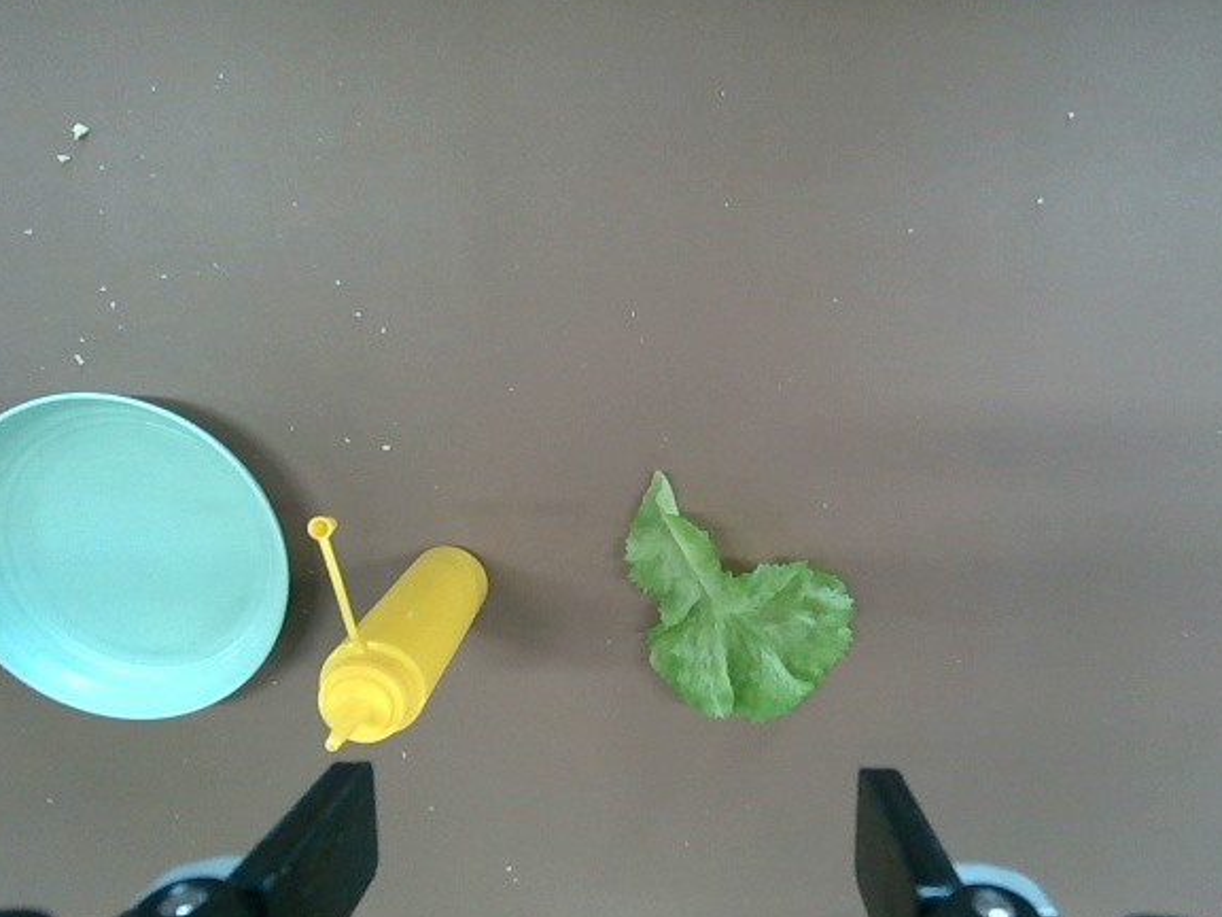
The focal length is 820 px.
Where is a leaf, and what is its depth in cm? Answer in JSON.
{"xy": [745, 644], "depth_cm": 50.2}
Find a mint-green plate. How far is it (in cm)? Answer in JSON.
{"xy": [143, 574], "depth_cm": 49.3}
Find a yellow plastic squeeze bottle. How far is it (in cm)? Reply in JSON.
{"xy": [382, 673], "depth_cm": 35.3}
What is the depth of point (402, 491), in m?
0.487
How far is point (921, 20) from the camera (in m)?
0.428
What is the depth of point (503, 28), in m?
0.427
